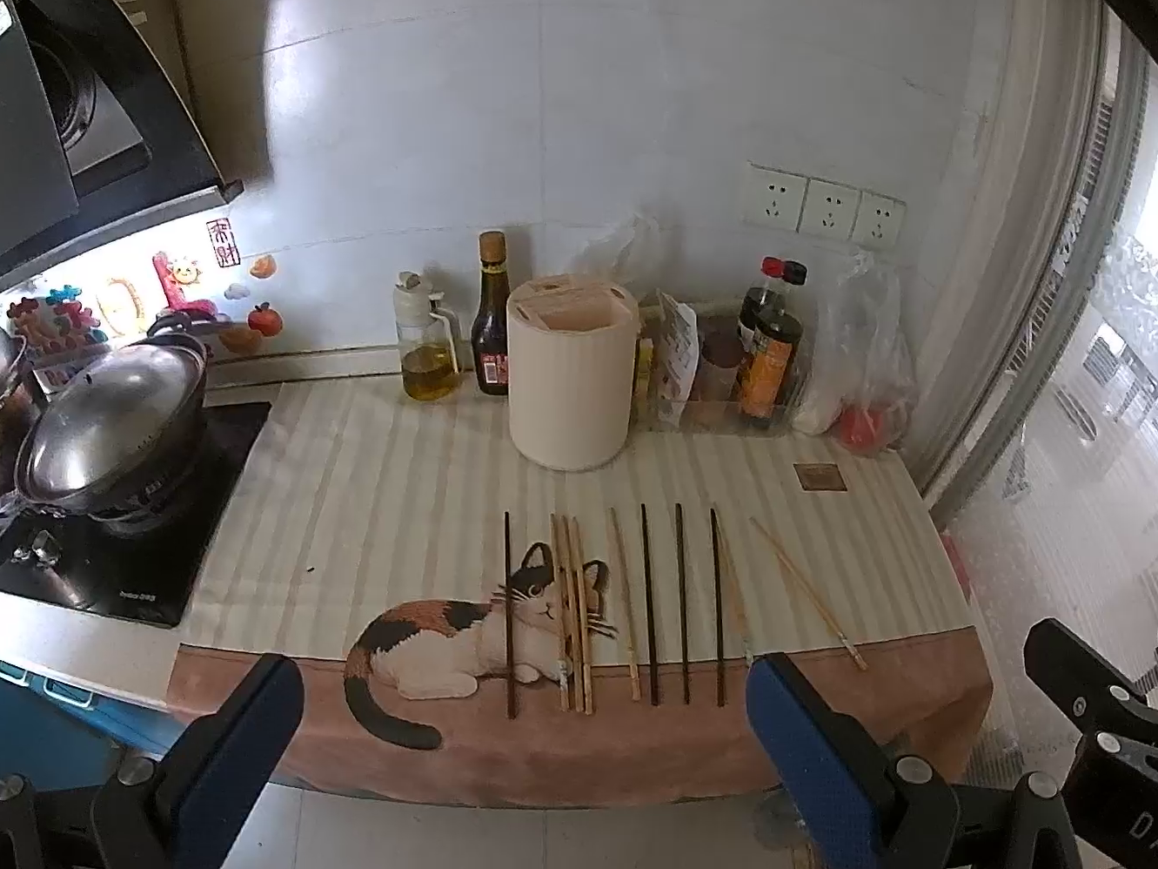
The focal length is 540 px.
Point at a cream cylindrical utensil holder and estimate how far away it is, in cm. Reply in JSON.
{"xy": [574, 331], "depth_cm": 52.0}
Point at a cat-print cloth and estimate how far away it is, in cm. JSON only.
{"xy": [371, 500], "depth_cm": 64.8}
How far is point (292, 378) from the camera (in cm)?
81.1
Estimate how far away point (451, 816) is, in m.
1.073
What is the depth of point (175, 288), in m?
0.673
